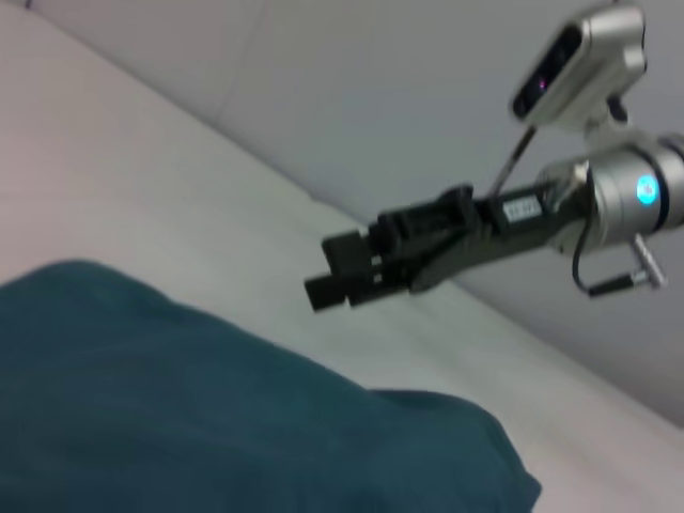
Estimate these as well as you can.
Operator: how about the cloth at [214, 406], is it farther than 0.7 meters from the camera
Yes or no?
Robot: No
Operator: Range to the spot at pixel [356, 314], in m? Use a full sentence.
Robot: Measured from the camera, the spot at pixel [356, 314] is 0.537 meters away.
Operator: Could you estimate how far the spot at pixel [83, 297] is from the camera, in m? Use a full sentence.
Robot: Measured from the camera, the spot at pixel [83, 297] is 0.351 meters away.
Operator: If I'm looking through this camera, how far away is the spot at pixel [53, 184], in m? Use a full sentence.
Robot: The estimated depth of the spot at pixel [53, 184] from the camera is 0.481 meters.
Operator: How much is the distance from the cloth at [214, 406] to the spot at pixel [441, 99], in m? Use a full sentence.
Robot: The real-world distance between the cloth at [214, 406] and the spot at pixel [441, 99] is approximately 0.562 meters.
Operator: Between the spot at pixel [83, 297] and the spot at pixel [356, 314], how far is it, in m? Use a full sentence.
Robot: A string stretched from the spot at pixel [356, 314] to the spot at pixel [83, 297] would measure 0.242 meters.
